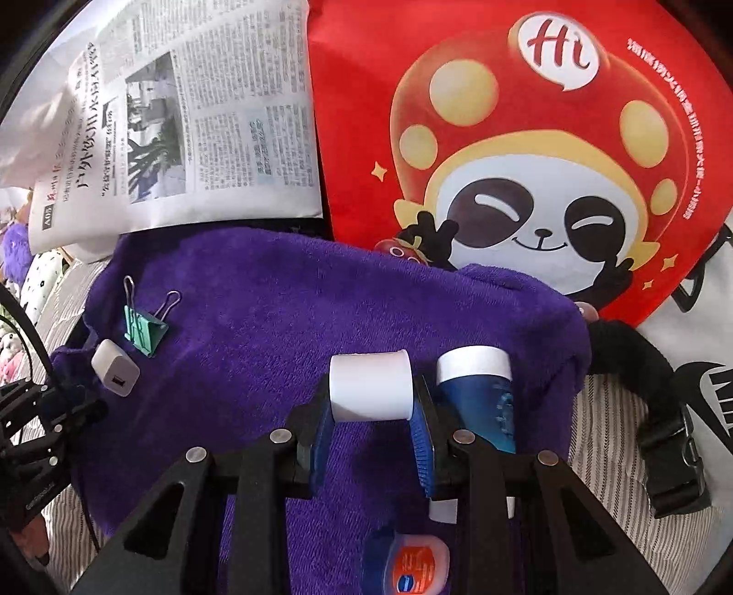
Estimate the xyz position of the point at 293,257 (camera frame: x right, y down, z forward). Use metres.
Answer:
(-0.046, -0.030, 0.158)

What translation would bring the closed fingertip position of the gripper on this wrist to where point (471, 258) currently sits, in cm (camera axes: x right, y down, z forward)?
(4.9, -6.3, 0.7)

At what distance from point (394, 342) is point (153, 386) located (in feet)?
0.517

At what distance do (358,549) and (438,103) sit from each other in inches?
7.62

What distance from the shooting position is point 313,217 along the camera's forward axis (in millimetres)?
159

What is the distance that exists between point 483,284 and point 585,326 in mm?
60

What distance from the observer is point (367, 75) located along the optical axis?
86 mm

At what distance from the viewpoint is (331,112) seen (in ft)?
0.341

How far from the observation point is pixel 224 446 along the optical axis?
0.121 m

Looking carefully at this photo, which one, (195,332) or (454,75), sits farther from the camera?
(195,332)

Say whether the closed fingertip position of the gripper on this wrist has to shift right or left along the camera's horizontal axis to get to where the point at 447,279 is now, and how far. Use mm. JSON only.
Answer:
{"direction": "right", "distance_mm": 36}

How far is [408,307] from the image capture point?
148 mm

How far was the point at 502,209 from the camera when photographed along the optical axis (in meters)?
0.111

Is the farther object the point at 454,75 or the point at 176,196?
the point at 176,196

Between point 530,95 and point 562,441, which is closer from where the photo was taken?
point 530,95

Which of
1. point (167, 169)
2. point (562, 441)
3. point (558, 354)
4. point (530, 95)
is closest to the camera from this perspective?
point (530, 95)

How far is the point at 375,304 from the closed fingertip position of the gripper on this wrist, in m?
0.047

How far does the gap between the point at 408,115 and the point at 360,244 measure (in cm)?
8.1

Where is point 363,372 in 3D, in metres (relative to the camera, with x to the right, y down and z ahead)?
(-0.003, 0.023, 0.102)

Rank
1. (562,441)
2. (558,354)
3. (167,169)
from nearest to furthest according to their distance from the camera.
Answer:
1. (562,441)
2. (558,354)
3. (167,169)

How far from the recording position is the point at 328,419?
9.1 centimetres

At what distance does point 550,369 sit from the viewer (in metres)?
0.113

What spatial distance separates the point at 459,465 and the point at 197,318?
0.177 metres

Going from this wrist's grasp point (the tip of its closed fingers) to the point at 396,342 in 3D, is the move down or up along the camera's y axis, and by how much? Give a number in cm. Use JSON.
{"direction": "up", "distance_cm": 1.9}

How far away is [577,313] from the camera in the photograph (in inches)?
4.49

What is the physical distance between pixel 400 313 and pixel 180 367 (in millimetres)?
140

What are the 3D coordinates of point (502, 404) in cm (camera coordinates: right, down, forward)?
(5.2, 3.8, 10.1)
